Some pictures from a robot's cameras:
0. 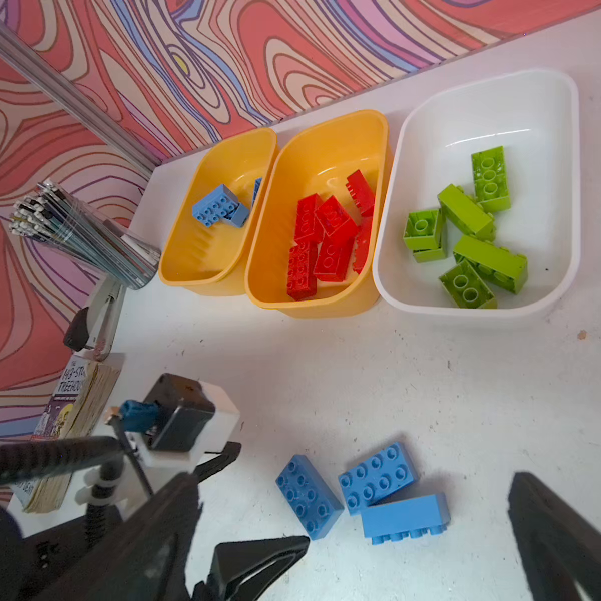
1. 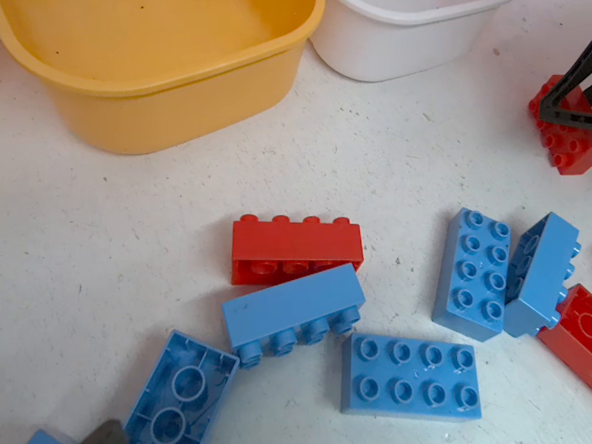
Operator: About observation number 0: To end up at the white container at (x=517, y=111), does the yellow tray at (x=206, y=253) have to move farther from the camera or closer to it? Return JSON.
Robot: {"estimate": "closer"}
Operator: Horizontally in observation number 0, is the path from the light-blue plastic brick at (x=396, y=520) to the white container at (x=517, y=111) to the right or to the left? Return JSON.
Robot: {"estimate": "right"}
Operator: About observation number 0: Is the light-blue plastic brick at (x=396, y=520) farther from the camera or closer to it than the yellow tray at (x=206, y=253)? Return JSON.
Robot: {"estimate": "closer"}
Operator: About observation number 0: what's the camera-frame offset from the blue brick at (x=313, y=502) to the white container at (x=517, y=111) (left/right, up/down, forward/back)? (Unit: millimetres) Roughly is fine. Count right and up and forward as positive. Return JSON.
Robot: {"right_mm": 211, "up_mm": 359, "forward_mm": 56}
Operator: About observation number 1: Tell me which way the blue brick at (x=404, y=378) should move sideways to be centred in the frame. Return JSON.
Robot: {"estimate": "left"}
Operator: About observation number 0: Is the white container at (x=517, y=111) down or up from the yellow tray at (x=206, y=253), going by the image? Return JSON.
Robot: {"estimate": "up"}
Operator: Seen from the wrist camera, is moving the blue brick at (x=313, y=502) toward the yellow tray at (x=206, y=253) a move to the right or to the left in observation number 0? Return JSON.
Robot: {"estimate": "left"}
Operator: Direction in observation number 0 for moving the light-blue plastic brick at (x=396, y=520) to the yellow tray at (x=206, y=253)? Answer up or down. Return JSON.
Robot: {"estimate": "up"}
